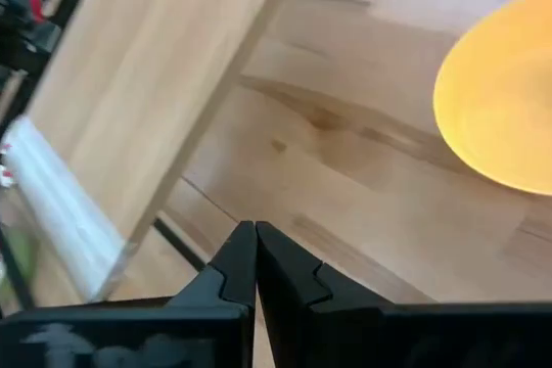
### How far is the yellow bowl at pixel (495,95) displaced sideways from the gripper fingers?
165 millimeters right

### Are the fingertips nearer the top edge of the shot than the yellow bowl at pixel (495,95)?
no

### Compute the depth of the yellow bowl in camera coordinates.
~218 millimeters

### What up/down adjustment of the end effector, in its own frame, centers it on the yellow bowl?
34 millimeters up

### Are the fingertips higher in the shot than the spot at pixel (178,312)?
yes

